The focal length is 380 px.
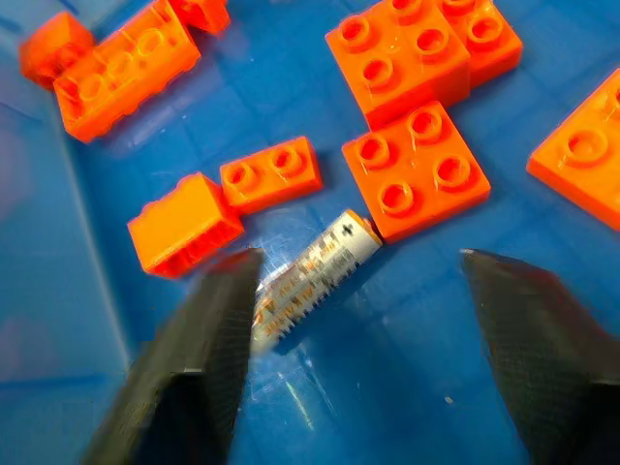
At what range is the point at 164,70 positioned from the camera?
16.2 cm

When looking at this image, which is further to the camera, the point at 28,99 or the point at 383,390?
the point at 28,99

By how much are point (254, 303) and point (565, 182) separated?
8.6cm

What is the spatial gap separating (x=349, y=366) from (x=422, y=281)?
3.3cm

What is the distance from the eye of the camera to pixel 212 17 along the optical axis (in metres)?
0.164

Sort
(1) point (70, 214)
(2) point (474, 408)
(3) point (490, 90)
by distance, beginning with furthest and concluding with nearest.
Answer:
(1) point (70, 214) → (3) point (490, 90) → (2) point (474, 408)

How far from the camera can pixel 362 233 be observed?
0.110 metres

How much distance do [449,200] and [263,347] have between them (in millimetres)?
70

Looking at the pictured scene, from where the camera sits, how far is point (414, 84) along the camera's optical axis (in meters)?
0.112

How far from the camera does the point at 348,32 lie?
4.83 inches

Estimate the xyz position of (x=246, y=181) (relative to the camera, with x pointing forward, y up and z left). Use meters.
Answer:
(0.127, 0.017, 0.019)

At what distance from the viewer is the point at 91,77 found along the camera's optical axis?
0.539 feet

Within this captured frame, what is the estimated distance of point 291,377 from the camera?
11.5 cm

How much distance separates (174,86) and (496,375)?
16.2 cm

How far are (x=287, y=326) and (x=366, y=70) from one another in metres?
0.081

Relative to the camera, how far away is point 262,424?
0.113m

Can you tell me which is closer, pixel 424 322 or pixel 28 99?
pixel 424 322

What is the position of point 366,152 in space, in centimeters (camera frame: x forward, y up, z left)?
(12.0, 2.5, -1.9)

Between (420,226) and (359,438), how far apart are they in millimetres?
62

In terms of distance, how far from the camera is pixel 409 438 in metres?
0.100

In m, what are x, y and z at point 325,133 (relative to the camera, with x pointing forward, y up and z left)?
(0.138, 0.036, -0.007)

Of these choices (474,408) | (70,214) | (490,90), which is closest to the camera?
(474,408)

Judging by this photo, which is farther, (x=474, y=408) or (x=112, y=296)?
(x=112, y=296)
